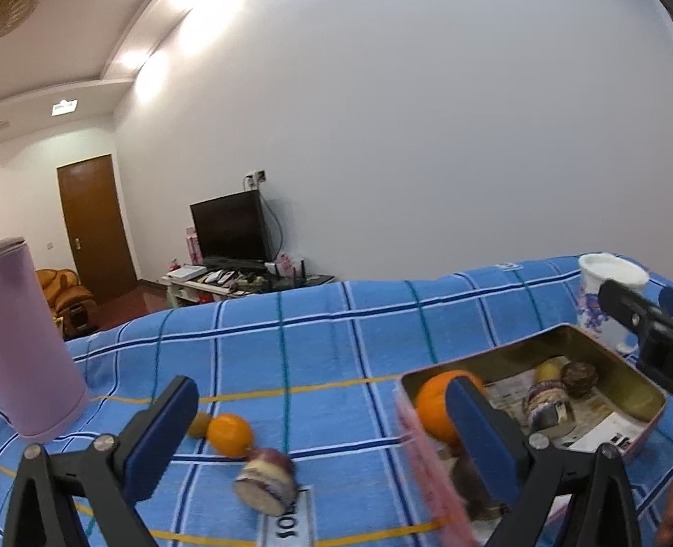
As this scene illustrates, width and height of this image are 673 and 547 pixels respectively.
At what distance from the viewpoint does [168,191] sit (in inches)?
98.58

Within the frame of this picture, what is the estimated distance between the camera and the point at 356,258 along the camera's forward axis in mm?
1558

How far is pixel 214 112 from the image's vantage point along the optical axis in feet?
5.964

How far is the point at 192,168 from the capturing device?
2.169m

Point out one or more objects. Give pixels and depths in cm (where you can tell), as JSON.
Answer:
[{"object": "large orange", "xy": [436, 409], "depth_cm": 15.8}, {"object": "table", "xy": [338, 341], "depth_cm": 31.3}, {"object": "small orange", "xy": [230, 434], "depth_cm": 19.3}, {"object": "yellow fruit", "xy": [550, 370], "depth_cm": 20.9}, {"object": "smaller yellowish fruit", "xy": [198, 424]}]

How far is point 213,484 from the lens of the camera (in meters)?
0.170

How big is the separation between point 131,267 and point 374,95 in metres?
4.066

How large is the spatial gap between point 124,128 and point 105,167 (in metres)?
0.713

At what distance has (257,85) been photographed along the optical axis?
5.064 feet

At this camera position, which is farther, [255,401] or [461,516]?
[255,401]

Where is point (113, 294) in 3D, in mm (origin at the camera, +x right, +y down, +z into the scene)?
(-3185, 245, 3399)

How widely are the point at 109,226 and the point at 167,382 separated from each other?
14.305 feet

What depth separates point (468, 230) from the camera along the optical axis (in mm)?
1179

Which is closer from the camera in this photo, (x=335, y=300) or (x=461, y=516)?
(x=461, y=516)

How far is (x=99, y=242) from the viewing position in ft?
10.474

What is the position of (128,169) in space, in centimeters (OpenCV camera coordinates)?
(-269.5, -142.5, 304.5)

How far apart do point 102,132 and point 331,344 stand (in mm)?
4827

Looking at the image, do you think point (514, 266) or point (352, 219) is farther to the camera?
point (352, 219)
